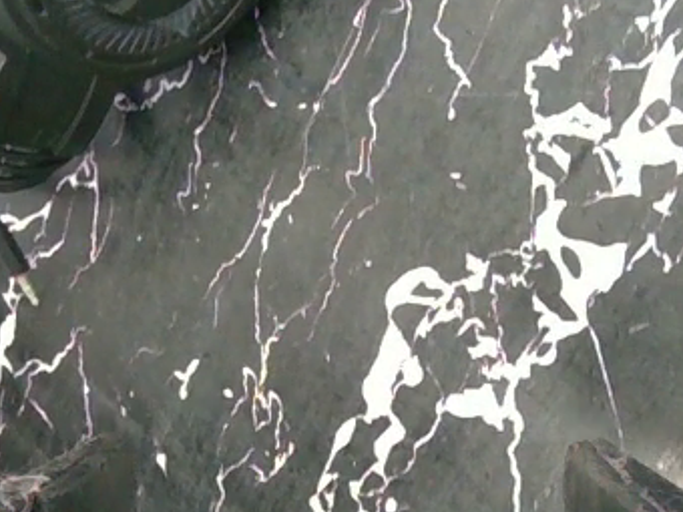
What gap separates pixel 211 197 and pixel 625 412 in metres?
0.157

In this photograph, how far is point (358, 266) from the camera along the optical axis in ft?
0.899

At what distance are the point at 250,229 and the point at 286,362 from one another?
46 millimetres

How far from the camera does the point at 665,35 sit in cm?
22.4

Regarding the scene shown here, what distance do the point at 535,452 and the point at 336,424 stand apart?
2.68 inches

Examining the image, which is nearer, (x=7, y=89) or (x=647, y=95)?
(x=647, y=95)

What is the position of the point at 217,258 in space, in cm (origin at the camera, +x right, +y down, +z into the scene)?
(-4.2, 0.1, 30.6)

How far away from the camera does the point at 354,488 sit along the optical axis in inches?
10.82

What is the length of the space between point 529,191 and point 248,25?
11.5 centimetres

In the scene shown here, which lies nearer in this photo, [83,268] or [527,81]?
[527,81]

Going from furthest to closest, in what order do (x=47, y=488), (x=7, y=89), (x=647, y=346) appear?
(x=7, y=89) → (x=647, y=346) → (x=47, y=488)

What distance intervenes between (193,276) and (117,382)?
0.057 meters

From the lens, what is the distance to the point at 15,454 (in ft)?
1.211

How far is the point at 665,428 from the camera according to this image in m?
0.221

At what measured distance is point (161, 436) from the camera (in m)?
0.321

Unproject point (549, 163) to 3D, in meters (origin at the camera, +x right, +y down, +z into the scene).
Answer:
(0.057, -0.025, 0.240)

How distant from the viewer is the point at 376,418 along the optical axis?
0.888ft

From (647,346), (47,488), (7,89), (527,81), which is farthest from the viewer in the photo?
(7,89)

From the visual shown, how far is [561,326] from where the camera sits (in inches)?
9.36

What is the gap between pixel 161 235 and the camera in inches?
12.62

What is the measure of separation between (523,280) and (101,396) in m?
0.179

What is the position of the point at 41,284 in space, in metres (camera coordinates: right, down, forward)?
(-0.120, 0.012, 0.358)
